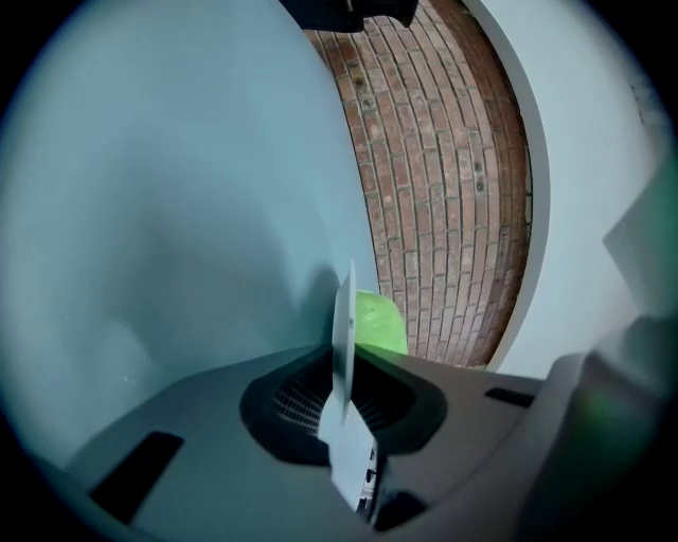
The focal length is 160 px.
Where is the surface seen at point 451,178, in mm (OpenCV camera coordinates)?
(393, -313, 443)

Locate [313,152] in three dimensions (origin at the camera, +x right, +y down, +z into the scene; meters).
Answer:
(-0.034, -0.154, 0.184)

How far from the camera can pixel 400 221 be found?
556 mm

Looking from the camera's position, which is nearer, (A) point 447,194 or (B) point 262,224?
(B) point 262,224

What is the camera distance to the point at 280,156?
120 mm

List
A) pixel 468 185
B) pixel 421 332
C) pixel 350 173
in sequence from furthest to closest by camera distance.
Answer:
pixel 421 332 > pixel 468 185 > pixel 350 173

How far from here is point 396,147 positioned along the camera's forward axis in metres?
0.450

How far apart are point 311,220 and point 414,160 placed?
51.4 centimetres

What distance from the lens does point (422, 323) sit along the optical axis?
0.715 meters

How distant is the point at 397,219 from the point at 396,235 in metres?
0.061

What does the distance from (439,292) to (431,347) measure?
0.373 m

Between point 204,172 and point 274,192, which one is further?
point 274,192

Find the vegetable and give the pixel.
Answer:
(378,322)

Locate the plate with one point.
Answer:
(342, 318)

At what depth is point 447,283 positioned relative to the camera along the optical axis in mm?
601

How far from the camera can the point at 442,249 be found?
0.554 meters

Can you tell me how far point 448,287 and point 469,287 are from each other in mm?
102

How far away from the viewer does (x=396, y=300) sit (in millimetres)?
696

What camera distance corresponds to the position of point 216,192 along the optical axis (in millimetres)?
69
